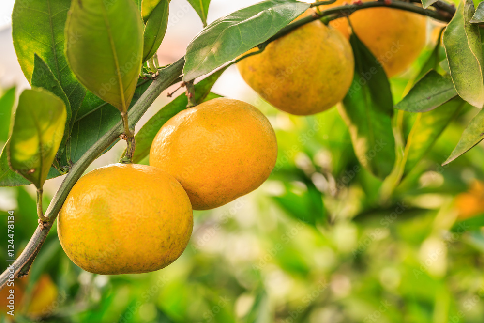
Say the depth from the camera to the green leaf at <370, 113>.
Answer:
The distance from the camera to the green leaf at <370, 113> is 33.4cm.
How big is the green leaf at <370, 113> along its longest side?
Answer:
End to end, the green leaf at <370, 113> spans about 9.2cm.
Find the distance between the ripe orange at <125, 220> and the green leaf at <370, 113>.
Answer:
Between the ripe orange at <125, 220> and the green leaf at <370, 113>, the distance is 18.7cm.
